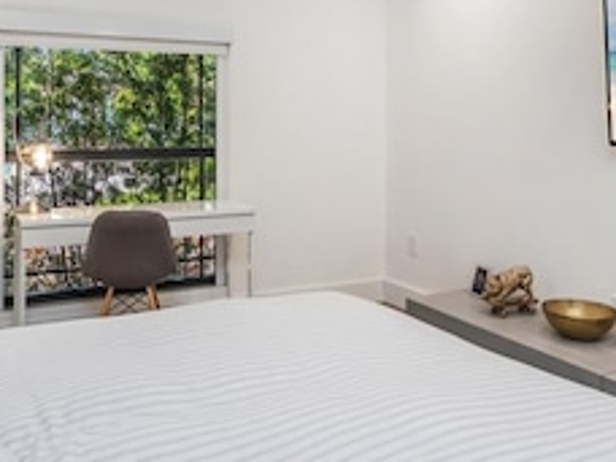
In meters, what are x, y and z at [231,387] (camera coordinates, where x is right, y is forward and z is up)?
(-0.18, 1.74, -0.35)

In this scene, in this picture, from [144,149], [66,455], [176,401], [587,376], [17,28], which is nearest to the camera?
[66,455]

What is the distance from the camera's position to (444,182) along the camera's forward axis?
14.3 ft

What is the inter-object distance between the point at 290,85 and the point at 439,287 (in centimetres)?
154

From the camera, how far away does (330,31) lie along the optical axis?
4567mm

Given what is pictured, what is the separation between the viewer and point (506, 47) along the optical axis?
3.79m

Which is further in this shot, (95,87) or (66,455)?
(95,87)

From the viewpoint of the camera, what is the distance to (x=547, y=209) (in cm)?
366

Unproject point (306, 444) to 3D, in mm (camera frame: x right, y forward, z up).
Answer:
(-6, 1465, -395)

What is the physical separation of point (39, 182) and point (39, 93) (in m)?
0.50

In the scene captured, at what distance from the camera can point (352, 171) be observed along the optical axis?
4789 mm

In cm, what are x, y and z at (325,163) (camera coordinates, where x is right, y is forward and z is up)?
(11, 469, 46)

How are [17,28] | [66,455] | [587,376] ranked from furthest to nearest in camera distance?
[17,28] > [587,376] > [66,455]

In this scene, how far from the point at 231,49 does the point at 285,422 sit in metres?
3.14

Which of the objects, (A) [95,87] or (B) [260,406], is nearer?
(B) [260,406]

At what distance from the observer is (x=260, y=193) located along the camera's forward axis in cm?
450

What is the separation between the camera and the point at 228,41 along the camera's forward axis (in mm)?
4241

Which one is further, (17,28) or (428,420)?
(17,28)

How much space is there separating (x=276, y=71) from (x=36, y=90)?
1.43 m

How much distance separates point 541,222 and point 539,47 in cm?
88

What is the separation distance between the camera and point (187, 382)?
1769mm

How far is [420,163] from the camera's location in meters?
4.54

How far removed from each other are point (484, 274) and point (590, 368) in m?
1.05
